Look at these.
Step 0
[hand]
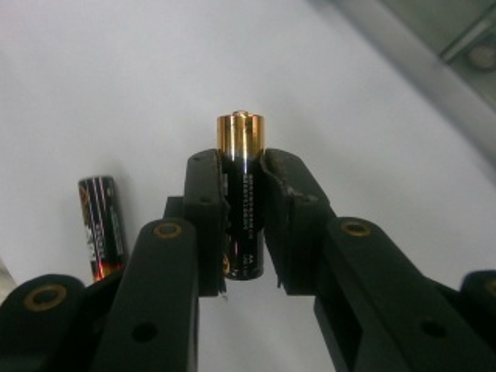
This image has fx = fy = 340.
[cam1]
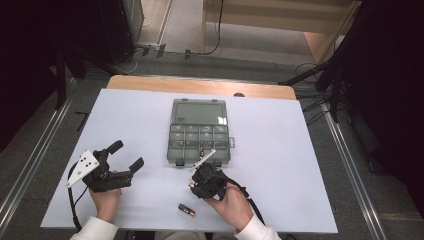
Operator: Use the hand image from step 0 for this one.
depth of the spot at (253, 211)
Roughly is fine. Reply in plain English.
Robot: The spot at (253, 211) is at a depth of 0.10 m.
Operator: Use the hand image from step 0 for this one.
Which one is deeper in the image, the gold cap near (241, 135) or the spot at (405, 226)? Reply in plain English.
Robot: Measured from the camera, the farther of the spot at (405, 226) and the gold cap near (241, 135) is the spot at (405, 226).
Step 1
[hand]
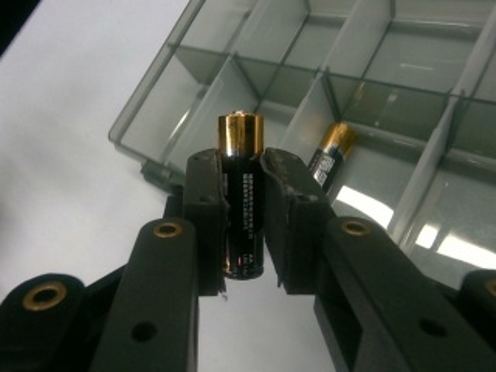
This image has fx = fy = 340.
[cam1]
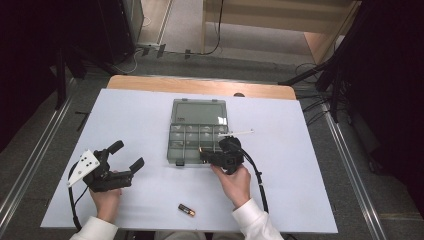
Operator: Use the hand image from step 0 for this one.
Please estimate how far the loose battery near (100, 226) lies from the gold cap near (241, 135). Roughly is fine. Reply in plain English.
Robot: The 3D distance between the loose battery near (100, 226) and the gold cap near (241, 135) comes to 0.07 m.
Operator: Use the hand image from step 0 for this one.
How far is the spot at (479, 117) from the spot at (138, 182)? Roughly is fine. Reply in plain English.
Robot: The spot at (479, 117) and the spot at (138, 182) sit about 0.13 m from each other.
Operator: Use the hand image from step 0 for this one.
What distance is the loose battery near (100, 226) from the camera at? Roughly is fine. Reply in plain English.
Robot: The camera depth at the loose battery near (100, 226) is 0.13 m.
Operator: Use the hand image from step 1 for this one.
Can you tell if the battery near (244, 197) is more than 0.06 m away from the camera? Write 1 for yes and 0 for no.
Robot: 1
